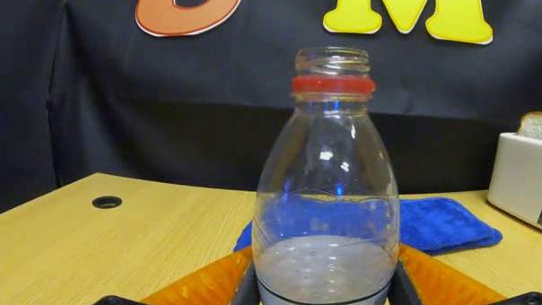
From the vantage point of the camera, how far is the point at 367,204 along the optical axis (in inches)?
3.67

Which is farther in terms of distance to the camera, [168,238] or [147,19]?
[147,19]

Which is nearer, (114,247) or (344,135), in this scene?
(344,135)

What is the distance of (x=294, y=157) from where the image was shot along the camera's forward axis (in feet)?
0.325

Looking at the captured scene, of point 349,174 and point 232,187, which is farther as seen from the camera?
point 232,187

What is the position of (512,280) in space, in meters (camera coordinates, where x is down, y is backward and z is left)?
(0.166, -0.195, -0.243)

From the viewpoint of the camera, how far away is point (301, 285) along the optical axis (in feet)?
0.312

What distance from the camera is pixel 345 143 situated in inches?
3.71

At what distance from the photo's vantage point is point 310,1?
1.500ft

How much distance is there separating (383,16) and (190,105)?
0.401 m

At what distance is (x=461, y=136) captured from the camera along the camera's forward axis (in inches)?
17.31

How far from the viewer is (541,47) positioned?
35.2cm

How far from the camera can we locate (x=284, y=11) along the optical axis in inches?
18.47

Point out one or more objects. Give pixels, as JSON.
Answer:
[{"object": "water bottle", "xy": [326, 234]}]

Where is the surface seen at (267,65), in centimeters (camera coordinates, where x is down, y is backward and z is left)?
(-17.1, -48.2, 0.9)

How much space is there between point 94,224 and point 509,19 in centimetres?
84.3

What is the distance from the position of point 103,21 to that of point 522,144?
2.984ft

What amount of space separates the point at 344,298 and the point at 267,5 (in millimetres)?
536
